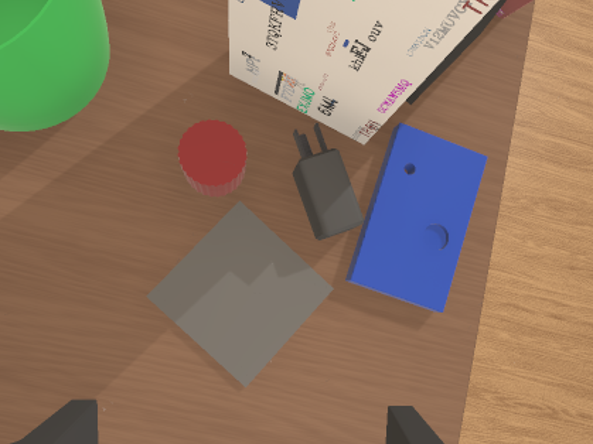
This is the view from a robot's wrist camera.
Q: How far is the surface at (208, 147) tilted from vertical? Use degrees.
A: approximately 90°
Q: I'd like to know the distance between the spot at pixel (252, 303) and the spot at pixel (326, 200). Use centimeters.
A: approximately 7.2 centimetres
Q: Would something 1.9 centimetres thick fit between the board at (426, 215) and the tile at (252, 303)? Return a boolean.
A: false
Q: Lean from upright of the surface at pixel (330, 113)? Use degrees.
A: approximately 0°
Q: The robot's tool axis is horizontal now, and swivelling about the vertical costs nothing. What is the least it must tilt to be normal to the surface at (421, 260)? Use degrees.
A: approximately 90°
